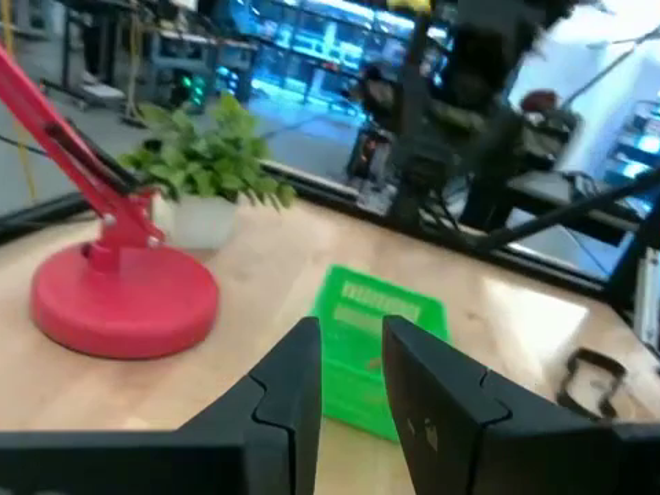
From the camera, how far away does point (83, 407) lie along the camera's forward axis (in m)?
0.27

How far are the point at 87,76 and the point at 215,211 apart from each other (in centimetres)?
485.5

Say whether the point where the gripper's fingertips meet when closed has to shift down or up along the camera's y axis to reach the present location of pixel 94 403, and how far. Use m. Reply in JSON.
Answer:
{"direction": "down", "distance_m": 0.078}

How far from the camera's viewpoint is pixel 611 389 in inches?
18.76

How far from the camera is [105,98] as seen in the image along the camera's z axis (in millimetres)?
4197

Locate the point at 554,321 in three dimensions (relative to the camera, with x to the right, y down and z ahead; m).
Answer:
(0.299, 0.099, 0.608)

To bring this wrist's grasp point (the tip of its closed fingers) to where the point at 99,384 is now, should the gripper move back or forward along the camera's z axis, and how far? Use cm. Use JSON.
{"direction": "forward", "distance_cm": 17.4}

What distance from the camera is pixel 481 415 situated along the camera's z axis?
6.2cm

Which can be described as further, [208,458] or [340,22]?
[340,22]

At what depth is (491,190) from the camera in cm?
117.3

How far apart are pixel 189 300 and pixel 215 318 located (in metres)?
0.03

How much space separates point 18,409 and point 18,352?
0.169ft

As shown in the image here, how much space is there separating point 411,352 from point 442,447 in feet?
0.06

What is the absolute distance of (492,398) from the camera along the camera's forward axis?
0.218ft

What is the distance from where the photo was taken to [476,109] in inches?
15.16

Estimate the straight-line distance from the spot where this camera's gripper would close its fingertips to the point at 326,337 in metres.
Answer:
0.30

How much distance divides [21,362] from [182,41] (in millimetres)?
4904

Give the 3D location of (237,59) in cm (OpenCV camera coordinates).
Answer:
(-97.0, -194.4, 457.4)

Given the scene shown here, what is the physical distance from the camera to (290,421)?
2.35 inches

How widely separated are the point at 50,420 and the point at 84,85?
4900 millimetres

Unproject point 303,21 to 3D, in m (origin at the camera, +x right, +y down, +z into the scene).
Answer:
(-0.269, -2.199, 4.324)

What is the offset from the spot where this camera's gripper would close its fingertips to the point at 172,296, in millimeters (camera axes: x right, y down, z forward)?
(-132, 19, 242)

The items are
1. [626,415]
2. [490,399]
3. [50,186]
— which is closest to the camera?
[490,399]

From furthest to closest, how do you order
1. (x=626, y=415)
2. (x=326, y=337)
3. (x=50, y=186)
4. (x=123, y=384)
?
1. (x=50, y=186)
2. (x=626, y=415)
3. (x=326, y=337)
4. (x=123, y=384)

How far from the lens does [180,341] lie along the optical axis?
1.095 ft

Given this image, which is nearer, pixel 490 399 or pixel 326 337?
pixel 490 399

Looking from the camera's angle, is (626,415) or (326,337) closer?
(326,337)
